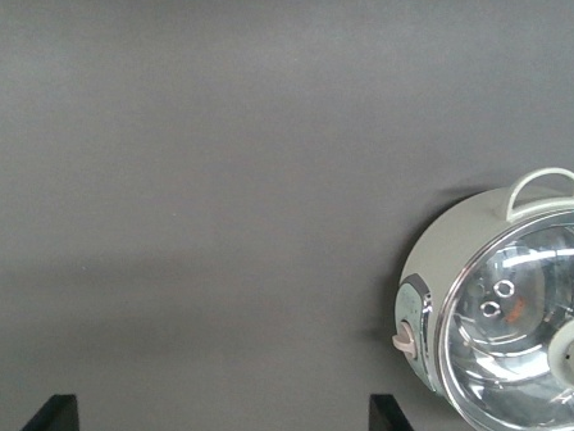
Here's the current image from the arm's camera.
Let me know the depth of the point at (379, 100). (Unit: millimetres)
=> The distance from the camera to the point at (379, 100) is 550 mm.
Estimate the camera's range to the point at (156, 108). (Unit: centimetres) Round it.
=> From the viewpoint of this photo, the point at (156, 108) is 53 cm away.
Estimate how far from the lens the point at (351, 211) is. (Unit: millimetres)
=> The distance between the lens and the point at (351, 211) is 571 mm.
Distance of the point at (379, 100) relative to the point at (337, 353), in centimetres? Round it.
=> Straight-line distance, the point at (337, 353) to the point at (379, 100): 30 cm.
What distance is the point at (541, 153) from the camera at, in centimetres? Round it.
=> The point at (541, 153) lies at roughly 58 cm from the camera.
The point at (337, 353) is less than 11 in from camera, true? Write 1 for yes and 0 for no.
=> 0
